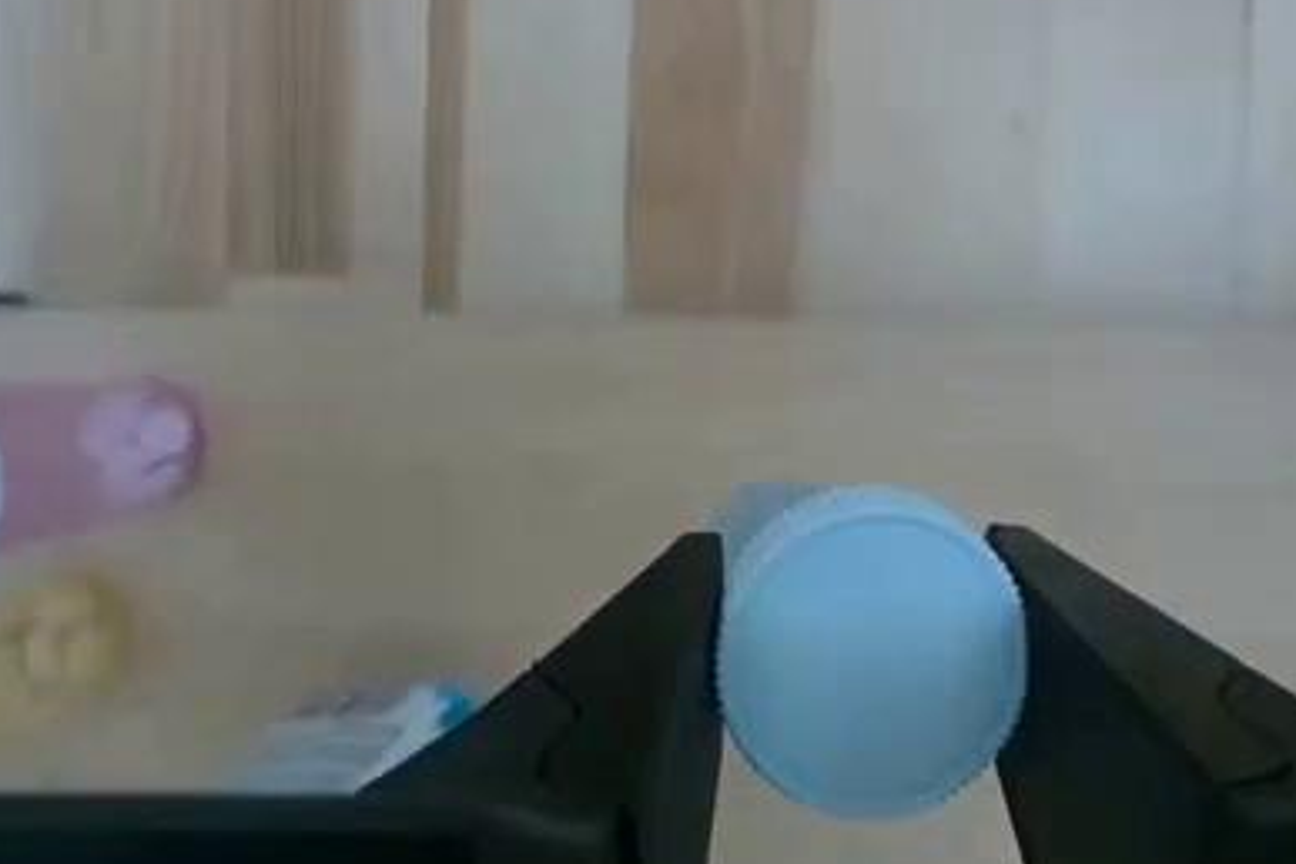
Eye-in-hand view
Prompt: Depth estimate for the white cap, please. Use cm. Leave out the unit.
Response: 8.7

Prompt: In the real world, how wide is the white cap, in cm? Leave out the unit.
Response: 2.5

